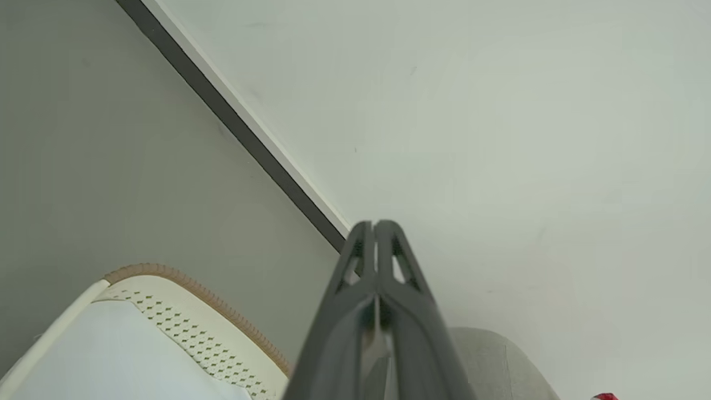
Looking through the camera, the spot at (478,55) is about 639 mm away.
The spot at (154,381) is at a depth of 439 mm.
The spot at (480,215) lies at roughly 818 mm from the camera.
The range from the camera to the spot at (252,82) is 737 mm.
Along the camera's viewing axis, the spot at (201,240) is 648 mm out.
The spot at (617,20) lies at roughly 573 mm from the camera.
